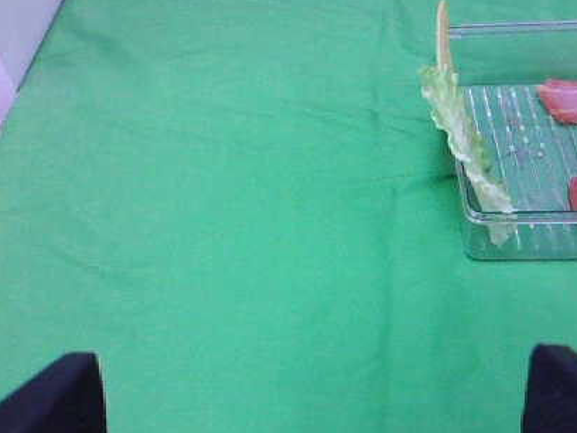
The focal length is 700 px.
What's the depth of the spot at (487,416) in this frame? 37.2cm.
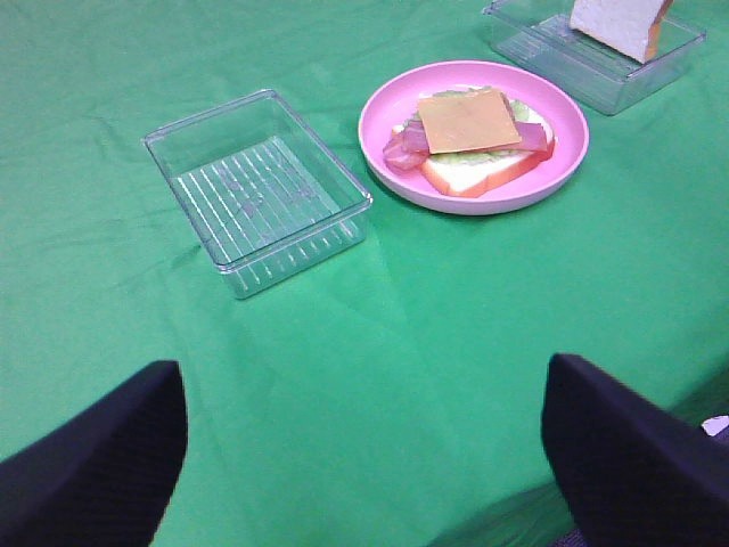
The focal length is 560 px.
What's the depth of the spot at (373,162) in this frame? 49.9cm.
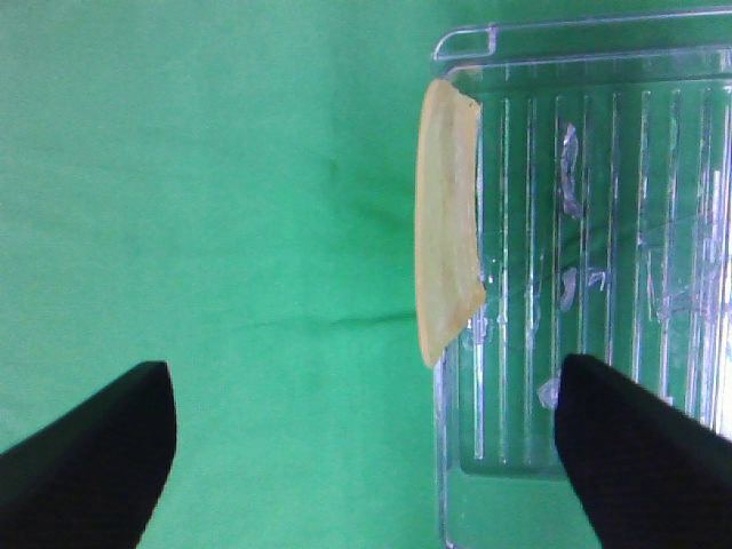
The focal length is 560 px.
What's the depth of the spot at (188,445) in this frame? 28.7cm.
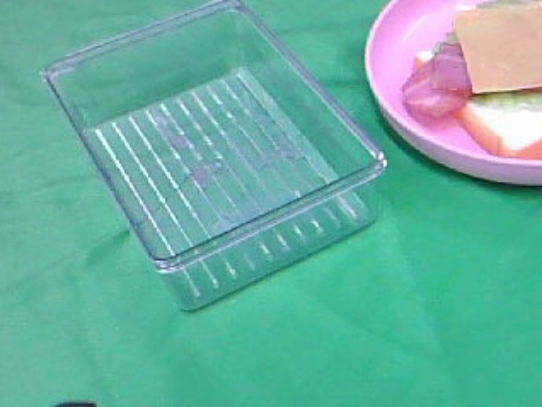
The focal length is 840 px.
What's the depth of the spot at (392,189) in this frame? 49.2cm.
